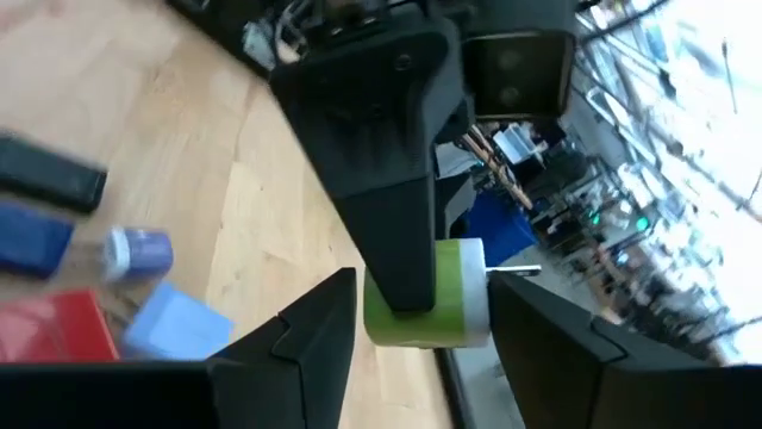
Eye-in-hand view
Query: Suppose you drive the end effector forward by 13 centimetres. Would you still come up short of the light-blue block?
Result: No
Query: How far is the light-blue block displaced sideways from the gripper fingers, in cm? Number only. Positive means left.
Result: 13
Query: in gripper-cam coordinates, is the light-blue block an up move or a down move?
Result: down
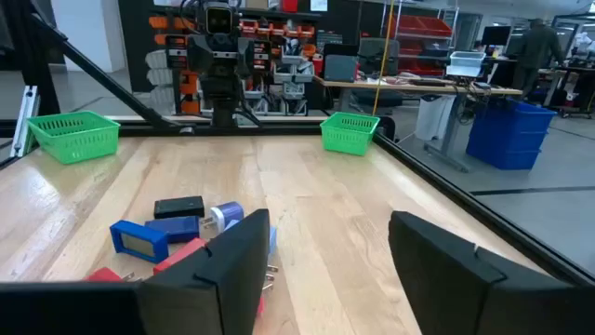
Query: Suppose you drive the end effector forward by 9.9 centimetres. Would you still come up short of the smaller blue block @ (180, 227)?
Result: Yes
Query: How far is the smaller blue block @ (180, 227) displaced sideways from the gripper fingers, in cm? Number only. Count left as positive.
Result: 15
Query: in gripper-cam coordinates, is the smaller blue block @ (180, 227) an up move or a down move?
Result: down
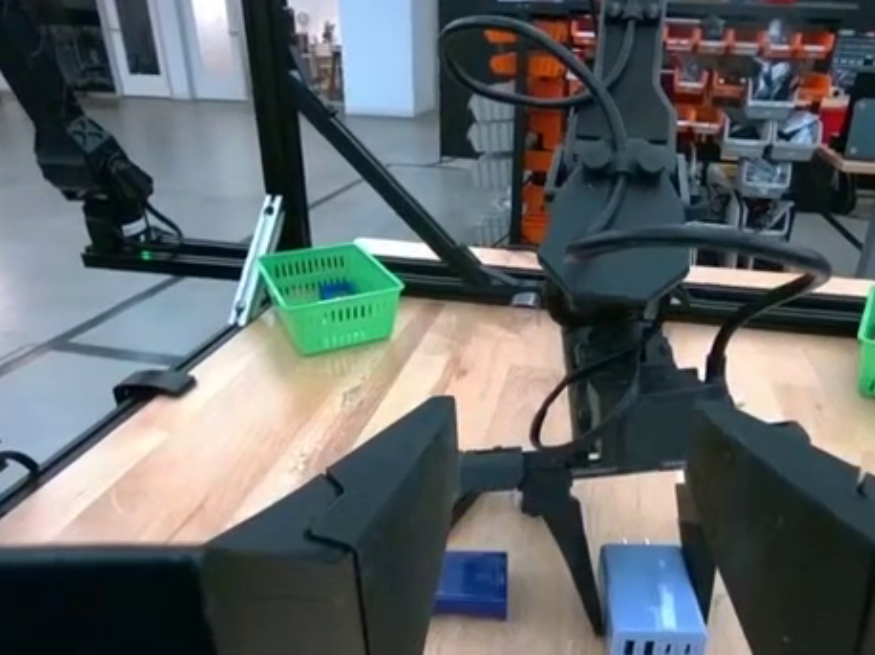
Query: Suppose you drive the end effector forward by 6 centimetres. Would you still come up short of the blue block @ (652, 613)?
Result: Yes
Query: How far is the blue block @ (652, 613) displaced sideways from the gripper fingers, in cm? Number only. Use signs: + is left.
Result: -6
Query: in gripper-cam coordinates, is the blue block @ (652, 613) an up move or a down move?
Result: down
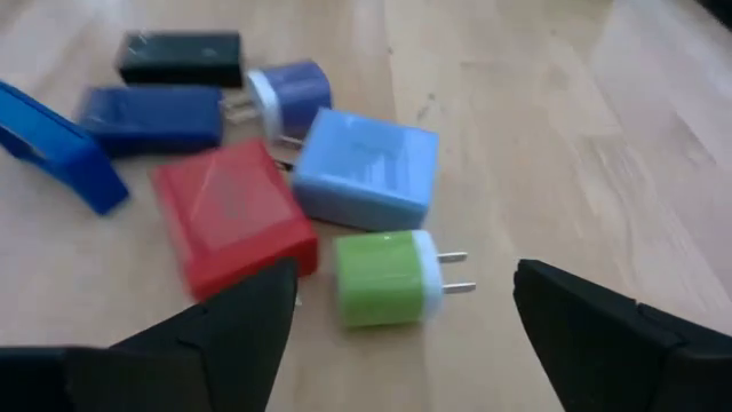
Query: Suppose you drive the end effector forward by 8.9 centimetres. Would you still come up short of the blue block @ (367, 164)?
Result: No
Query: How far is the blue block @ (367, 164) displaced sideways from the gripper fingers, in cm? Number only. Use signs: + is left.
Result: 1
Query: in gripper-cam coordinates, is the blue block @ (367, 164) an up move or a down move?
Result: up
